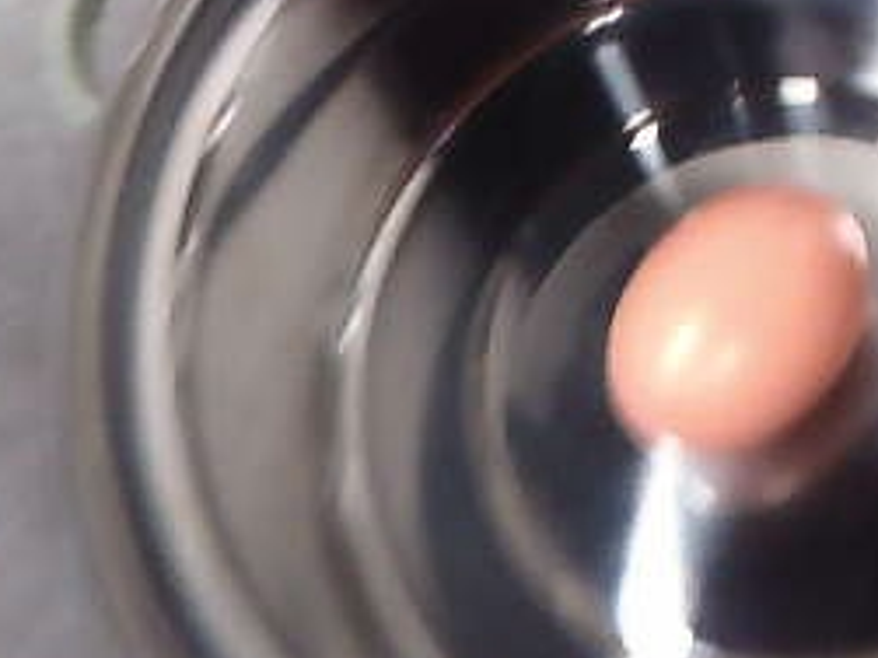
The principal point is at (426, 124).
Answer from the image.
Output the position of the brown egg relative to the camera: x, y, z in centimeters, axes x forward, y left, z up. 29.8, -6.0, -3.6
